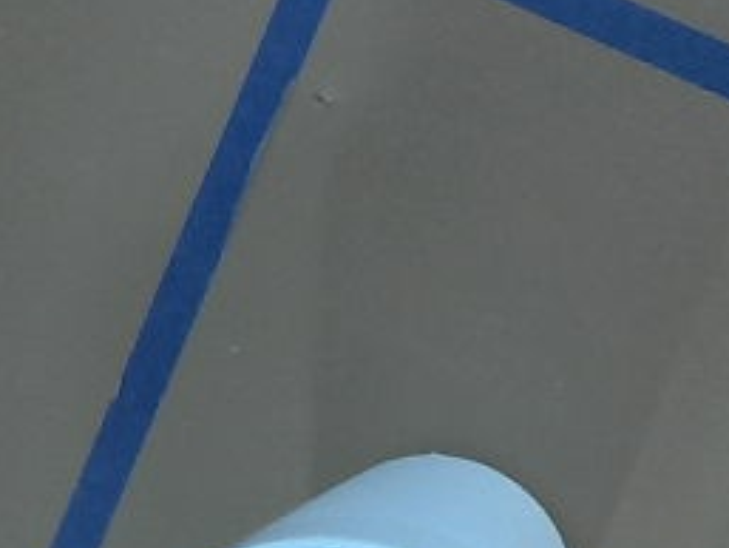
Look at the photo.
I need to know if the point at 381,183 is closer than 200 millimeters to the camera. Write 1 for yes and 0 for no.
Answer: 0
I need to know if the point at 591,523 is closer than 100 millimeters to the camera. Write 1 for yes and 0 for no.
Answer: 0
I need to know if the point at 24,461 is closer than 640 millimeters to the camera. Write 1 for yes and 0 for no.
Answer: 1
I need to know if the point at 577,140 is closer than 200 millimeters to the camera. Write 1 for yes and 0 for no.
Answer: 0
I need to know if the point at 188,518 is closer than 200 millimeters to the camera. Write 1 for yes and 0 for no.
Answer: 0
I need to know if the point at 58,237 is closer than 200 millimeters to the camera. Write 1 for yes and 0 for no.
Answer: 0
